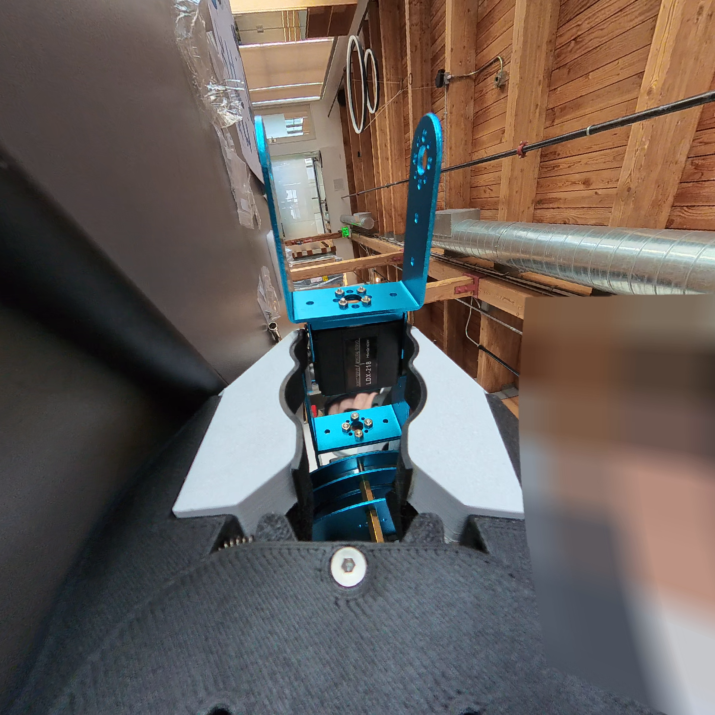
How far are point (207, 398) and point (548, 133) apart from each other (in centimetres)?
364.4

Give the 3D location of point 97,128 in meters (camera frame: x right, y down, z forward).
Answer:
(-0.078, -0.069, 0.090)

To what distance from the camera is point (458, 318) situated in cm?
435.8

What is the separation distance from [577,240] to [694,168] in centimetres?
71.0

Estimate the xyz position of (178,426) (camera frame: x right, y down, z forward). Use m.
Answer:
(-0.060, 0.023, 0.100)

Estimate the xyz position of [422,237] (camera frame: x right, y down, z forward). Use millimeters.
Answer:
(25, -46, 113)

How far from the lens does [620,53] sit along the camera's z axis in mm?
1988

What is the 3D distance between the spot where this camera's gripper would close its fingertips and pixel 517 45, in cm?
360.0

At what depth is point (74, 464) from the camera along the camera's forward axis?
0.060 m

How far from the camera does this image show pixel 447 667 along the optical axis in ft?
0.131

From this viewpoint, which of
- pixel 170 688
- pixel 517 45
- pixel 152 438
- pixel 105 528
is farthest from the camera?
pixel 517 45

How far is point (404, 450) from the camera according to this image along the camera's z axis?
7.4 cm

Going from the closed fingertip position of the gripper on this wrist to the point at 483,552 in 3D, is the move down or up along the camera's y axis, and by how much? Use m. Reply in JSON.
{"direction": "down", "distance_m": 0.051}

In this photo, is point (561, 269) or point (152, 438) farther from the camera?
point (561, 269)

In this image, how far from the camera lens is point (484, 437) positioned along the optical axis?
0.078 metres

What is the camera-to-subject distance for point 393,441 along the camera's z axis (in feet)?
0.665

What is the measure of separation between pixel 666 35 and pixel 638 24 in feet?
1.874

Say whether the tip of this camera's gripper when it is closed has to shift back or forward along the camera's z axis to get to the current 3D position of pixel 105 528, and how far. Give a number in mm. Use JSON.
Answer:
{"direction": "back", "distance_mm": 93}

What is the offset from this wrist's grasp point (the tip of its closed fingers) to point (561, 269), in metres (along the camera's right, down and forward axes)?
(1.344, -0.564, 1.825)

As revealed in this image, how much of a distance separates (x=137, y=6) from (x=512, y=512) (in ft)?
0.828

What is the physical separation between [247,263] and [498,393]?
3.974 m

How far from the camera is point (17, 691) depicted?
4.3 centimetres

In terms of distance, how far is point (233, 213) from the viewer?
273mm

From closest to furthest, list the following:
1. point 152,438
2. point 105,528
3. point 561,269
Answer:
point 105,528 → point 152,438 → point 561,269

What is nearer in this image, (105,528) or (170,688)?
(170,688)

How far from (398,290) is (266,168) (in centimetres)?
6.7

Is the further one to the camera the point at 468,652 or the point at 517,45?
the point at 517,45
